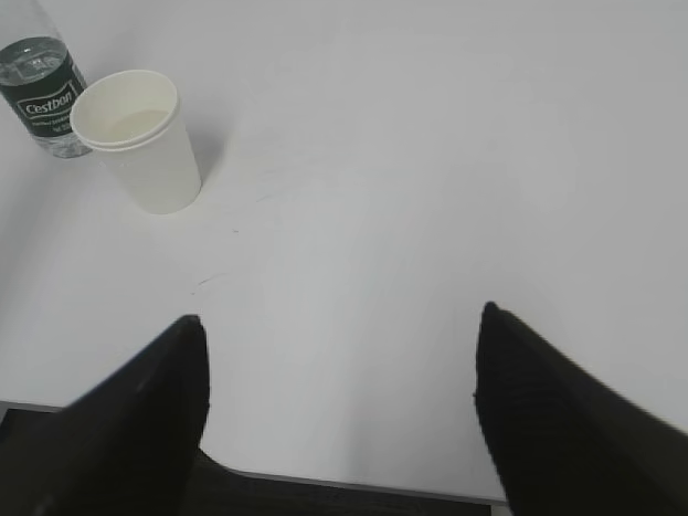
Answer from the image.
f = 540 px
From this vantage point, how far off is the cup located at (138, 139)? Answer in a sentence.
The cup located at (138, 139) has a depth from the camera of 351 mm.
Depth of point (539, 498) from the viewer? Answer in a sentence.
The estimated depth of point (539, 498) from the camera is 93 mm.
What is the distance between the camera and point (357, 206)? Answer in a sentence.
The photo places point (357, 206) at a depth of 419 mm.
